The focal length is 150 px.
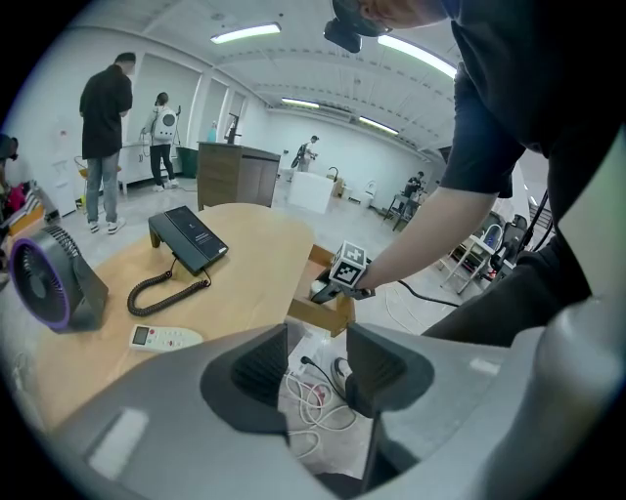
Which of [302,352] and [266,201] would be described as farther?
[266,201]

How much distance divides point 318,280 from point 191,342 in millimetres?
377

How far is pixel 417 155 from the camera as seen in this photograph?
12.886 feet

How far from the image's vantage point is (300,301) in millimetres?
387

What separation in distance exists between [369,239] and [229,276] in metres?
2.281

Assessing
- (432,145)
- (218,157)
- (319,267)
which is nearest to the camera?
(319,267)

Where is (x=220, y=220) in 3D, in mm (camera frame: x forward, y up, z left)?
(523, 130, 374)

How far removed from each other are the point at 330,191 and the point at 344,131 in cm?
336.3

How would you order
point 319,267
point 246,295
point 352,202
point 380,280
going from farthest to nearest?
1. point 352,202
2. point 319,267
3. point 380,280
4. point 246,295

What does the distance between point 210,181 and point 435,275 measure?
307.5cm

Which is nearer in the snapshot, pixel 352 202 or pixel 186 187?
pixel 186 187

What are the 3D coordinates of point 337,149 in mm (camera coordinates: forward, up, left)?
(4338, 3473, -785)

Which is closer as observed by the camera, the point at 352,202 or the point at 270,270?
the point at 270,270

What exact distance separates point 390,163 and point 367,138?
1.164m

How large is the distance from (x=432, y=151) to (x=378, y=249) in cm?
454.3

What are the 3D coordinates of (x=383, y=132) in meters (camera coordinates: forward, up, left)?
(3.712, 3.904, -2.235)

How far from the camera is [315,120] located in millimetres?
3879

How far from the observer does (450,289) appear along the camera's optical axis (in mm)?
1687

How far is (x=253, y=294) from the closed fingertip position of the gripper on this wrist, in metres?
0.244

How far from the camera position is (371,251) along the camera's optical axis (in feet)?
6.382

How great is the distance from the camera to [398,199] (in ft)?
11.299

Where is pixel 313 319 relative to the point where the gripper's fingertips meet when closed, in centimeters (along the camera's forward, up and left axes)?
(30.2, -14.5, 1.1)

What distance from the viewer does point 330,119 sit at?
12.399 feet

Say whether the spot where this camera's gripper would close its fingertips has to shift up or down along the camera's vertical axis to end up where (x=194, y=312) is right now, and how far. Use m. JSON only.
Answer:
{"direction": "down", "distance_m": 0.058}

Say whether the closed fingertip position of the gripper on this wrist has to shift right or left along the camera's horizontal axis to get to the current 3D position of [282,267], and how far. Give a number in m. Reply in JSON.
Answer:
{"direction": "left", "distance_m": 0.099}

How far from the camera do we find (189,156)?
84.27 inches

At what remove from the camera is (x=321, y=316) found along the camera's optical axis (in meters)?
0.403
